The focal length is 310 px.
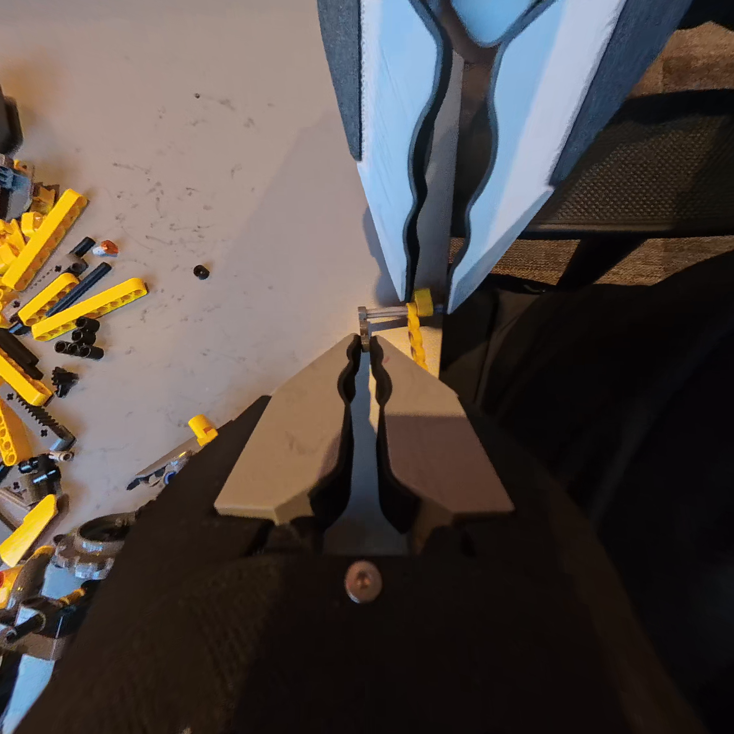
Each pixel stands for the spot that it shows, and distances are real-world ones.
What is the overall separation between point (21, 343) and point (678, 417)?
34.0 centimetres

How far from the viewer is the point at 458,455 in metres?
0.076

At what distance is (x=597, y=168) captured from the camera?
0.200m

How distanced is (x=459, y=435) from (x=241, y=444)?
57 mm

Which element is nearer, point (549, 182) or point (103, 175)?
point (549, 182)

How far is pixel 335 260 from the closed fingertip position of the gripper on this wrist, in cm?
5.4

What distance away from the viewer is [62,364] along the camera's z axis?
7.21 inches

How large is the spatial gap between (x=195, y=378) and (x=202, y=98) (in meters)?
0.185

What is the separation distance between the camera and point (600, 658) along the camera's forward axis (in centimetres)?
4.2

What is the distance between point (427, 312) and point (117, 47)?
293mm

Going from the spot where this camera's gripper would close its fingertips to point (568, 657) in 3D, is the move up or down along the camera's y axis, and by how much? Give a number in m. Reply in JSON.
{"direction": "down", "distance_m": 0.055}

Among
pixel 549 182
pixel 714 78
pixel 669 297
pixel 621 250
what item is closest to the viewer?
pixel 549 182

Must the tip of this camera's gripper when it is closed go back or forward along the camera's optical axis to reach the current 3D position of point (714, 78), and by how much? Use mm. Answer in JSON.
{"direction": "forward", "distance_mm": 715}

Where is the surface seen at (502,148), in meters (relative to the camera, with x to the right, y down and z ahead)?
(0.043, -0.069, 0.097)

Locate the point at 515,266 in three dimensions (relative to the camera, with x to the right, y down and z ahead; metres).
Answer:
(0.423, -0.287, 0.876)

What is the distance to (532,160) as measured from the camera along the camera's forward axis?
9.7 cm

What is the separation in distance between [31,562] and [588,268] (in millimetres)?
487

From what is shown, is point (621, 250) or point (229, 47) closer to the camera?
point (229, 47)

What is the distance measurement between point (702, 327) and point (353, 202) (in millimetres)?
177

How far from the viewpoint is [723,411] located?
4.29 inches

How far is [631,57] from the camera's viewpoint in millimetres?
77

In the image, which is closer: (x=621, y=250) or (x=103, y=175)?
(x=103, y=175)

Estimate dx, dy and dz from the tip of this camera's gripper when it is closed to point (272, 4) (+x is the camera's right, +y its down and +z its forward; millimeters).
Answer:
(-64, -230, 56)

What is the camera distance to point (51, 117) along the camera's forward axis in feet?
0.700

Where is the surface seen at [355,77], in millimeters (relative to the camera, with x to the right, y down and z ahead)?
(-4, -94, 100)

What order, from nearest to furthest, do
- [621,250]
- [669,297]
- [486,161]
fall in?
[669,297] → [486,161] → [621,250]

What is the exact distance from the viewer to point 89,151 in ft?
0.674
